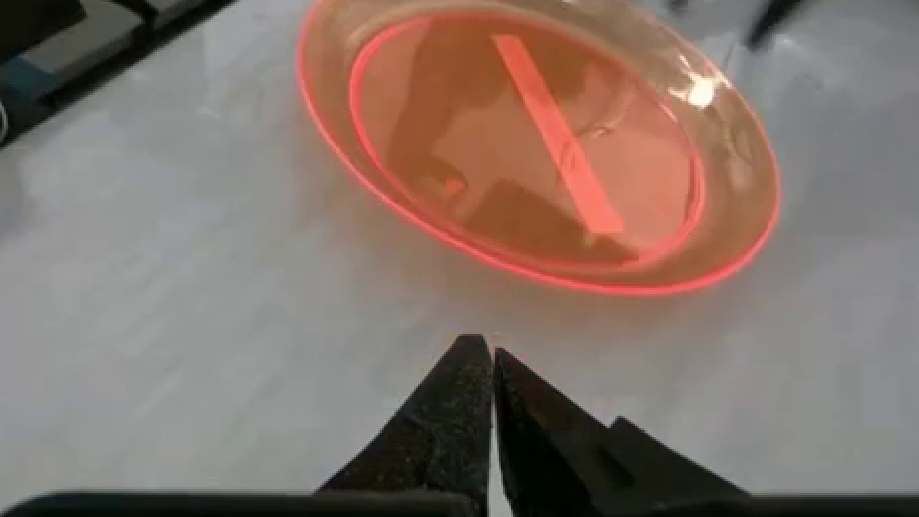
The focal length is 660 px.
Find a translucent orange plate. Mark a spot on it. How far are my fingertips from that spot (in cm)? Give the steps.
Where the fingertips would meet: pixel (478, 360), depth: about 10.9 cm
Translucent orange plate: pixel (519, 109), depth: about 21.4 cm
Ahead = object depth - fingertip depth = 21.4 - 10.9 = 10.5 cm
Right of the fingertips: about 2.4 cm
Down from the fingertips: about -6.4 cm
Distance = sqrt(ahead^2 + right^2 + down^2) = sqrt(10.5^2 + 2.4^2 + (-6.4)^2) = 12.5 cm
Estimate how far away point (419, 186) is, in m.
0.181
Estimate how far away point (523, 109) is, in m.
0.214
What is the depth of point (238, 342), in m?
0.145
